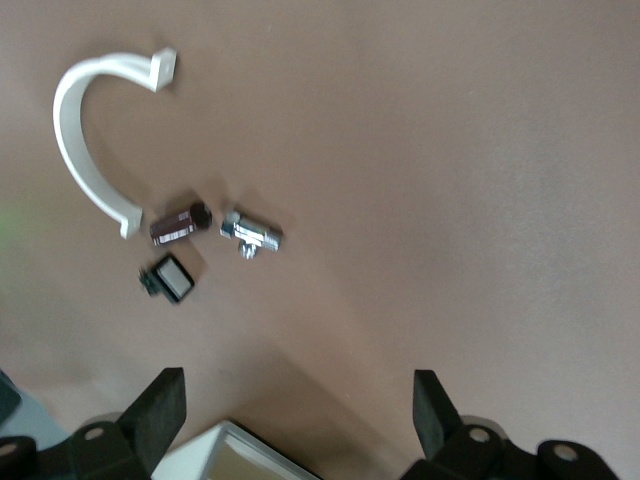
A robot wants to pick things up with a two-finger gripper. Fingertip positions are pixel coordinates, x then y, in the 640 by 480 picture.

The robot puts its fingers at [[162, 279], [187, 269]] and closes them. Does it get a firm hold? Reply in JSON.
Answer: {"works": true}

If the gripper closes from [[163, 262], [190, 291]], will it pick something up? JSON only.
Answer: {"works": false, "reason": "finger_hits_object"}

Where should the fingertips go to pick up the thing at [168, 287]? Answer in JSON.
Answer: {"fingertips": [[157, 242], [192, 303]]}

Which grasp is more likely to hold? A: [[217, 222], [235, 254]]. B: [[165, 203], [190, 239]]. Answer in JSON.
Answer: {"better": "B", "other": "finger_hits_object"}

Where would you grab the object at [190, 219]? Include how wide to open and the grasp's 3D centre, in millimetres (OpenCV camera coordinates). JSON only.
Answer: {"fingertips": [[171, 200], [196, 238]], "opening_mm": 47, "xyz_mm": [-142, -25, 396]}

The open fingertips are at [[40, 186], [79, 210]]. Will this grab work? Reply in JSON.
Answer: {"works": false, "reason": "misses"}

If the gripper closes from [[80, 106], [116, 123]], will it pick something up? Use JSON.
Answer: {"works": false, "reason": "finger_hits_object"}

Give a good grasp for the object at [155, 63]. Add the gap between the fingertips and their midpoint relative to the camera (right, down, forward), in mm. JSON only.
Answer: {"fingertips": [[48, 91], [96, 122]], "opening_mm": 48, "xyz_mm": [-231, -127, 355]}

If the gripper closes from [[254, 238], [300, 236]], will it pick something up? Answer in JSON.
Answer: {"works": false, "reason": "finger_hits_object"}

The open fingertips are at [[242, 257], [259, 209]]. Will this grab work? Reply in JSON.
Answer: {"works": true}

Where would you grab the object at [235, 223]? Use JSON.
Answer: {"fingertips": [[239, 256], [271, 213]]}

